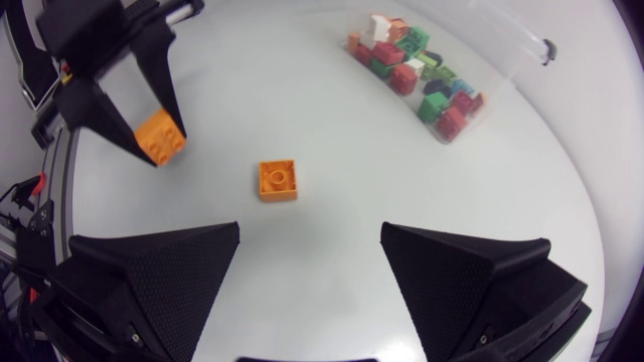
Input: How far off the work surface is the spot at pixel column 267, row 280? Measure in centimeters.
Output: roughly 0.0 cm
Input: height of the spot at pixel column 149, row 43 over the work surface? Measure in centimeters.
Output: roughly 14.2 cm
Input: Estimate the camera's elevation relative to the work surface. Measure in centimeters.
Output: roughly 19.7 cm
